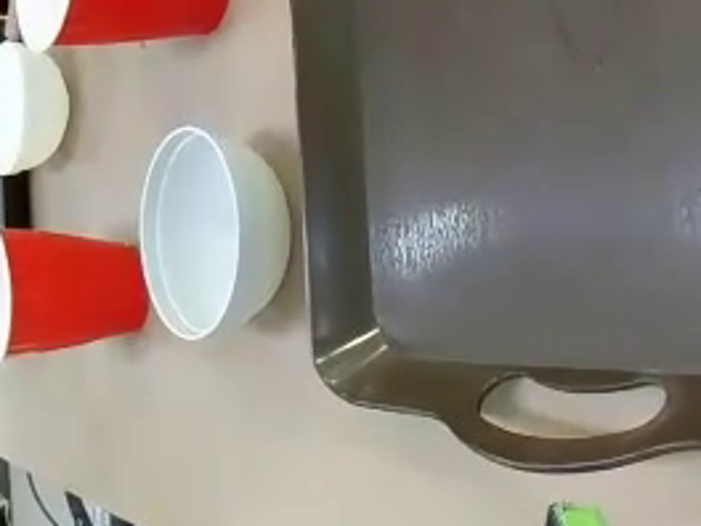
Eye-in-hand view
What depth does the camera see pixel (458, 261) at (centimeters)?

Somewhere near 40.3 cm.

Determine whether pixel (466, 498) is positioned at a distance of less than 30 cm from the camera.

No

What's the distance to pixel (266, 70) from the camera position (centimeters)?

Roughly 51.8 cm.

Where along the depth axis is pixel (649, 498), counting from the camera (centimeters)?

33.0 cm or so.

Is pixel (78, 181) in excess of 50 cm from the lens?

Yes

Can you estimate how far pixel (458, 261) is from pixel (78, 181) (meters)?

It comes to 0.449 m.

